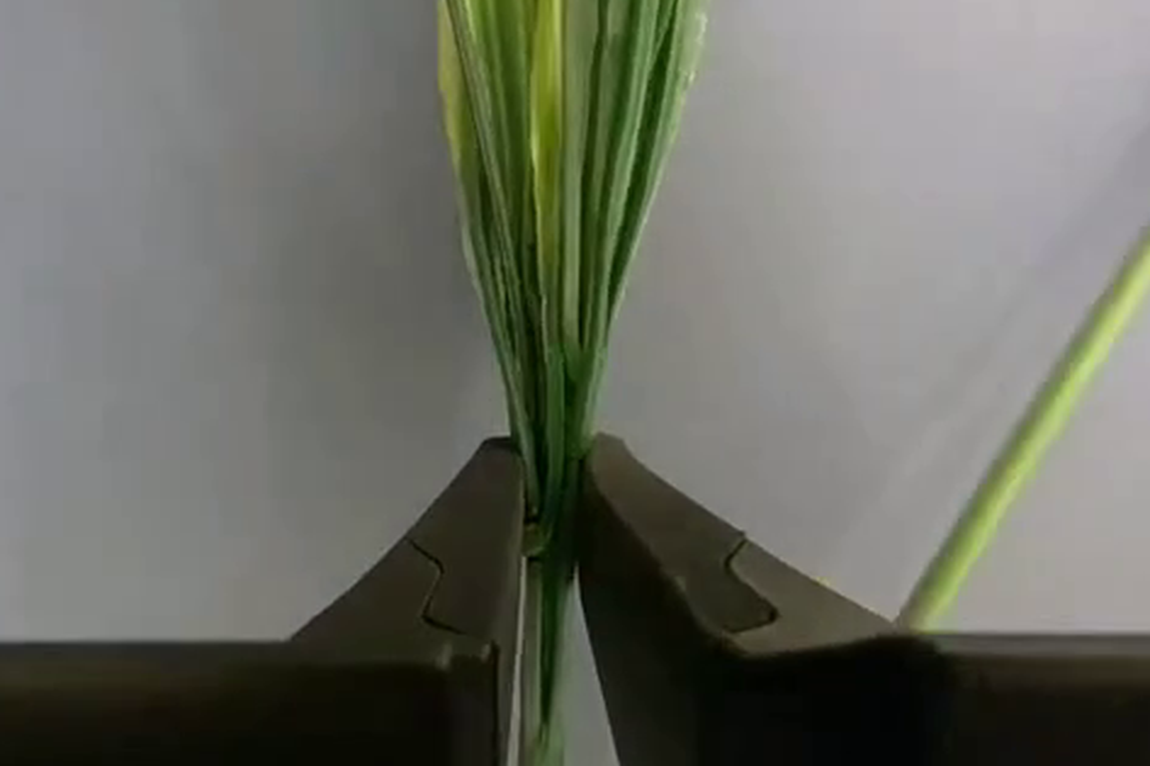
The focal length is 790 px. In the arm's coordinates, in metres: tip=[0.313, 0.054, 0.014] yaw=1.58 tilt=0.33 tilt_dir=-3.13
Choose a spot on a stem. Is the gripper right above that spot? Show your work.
Stem: pixel (1083, 356)
Where the gripper would land: (548, 449)
Error right in the image ~ 0.095 m
Error up in the image ~ 0.016 m
Image right, in the arm's axes = (cos(yaw), sin(yaw)) = (cos(1.58), sin(1.58)) = (-0.009, 1.000)
Image up, in the arm's axes = (-sin(yaw), cos(yaw)) = (-1.000, -0.009)
Move = error right * image right + error up * image up = 0.095 * (-0.009, 1.000) + 0.016 * (-1.000, -0.009) = (-0.017, 0.095) m
New position = tip + move = (0.313, 0.054) + (-0.017, 0.095) = (0.296, 0.149) m
Length of the move = sqrt((-0.017)**2 + 0.095**2) = 0.097 m
Lined up (within 0.02 m)? 0.097 >= 0.02, so no
